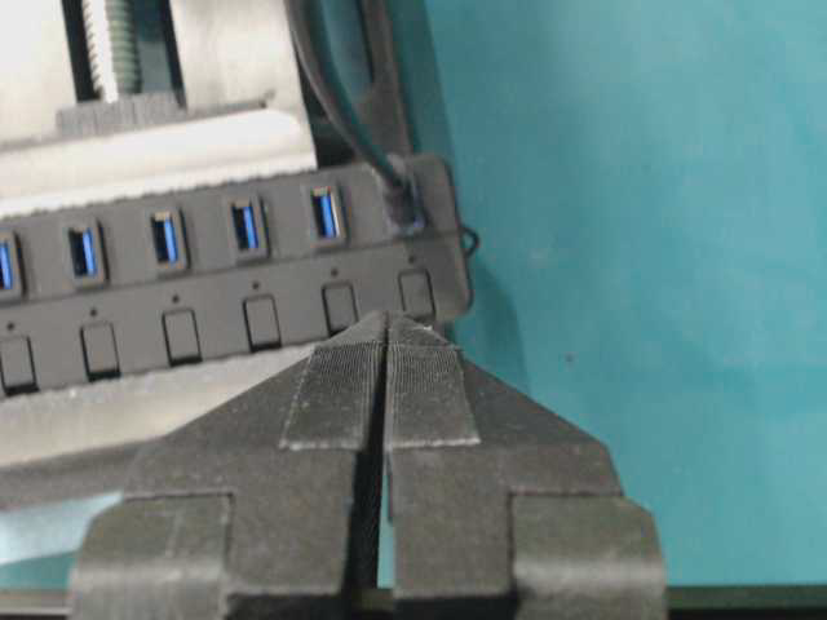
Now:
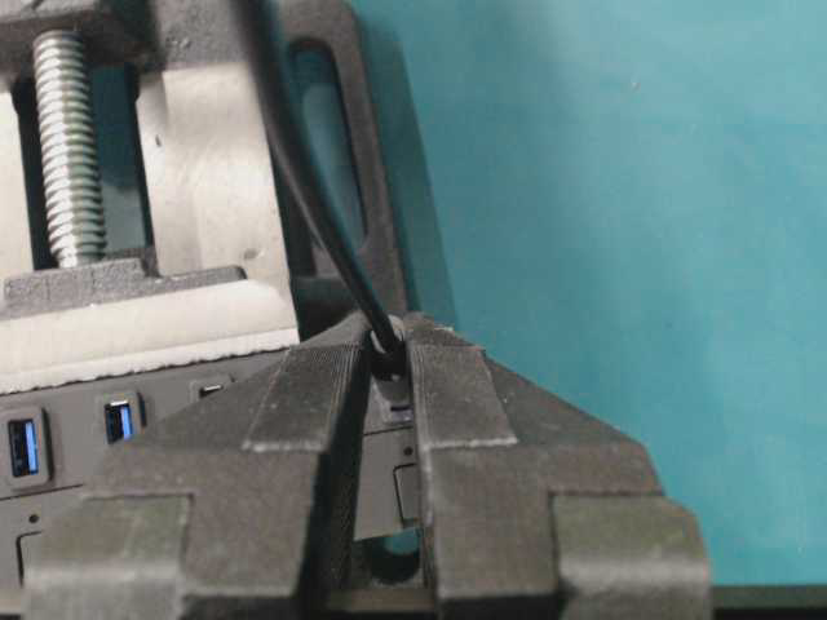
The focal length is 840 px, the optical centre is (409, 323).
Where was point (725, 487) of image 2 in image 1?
[688, 312]
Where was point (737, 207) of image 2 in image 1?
[713, 60]
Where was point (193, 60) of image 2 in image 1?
out of view
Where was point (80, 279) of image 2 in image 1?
[123, 111]
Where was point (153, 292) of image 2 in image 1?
[186, 122]
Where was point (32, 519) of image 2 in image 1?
[93, 313]
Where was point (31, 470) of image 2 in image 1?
[89, 272]
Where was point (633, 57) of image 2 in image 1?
out of view
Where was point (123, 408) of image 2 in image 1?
[166, 223]
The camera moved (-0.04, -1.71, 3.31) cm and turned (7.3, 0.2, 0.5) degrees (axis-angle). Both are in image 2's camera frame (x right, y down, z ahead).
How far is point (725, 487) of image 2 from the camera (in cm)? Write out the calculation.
In image 1: (688, 312)
Lens distortion: small
With the camera's turn undone = (688, 312) rotated by (-7.3, -0.2, -0.5) degrees = (687, 417)
Shift in y = 417 - 487 = -70 px
Pixels from centre = 417 - 323 = 94 px
Depth = (focal length * move down - pixels from centre * move ahead) / shift = (840 * (-1.71) - 94 * 3.31) / (-70) = (-1436.4 - 311.14) / (-70) = -1747.54 / (-70) = 25.0 cm
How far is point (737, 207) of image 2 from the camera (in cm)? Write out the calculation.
In image 1: (713, 60)
Lens distortion: small
With the camera's turn undone = (713, 60) rotated by (-7.3, -0.2, -0.5) degrees = (699, 171)
Shift in x = 699 - 737 = -38 px
Pixels from centre = 699 - 409 = 290 px
Depth = (focal length * move right - pixels from centre * move ahead) / shift = (840 * (-0.04) - 290 * 3.31) / (-38) = (-33.6 - 959.9) / (-38) = -993.5 / (-38) = 26.1 cm
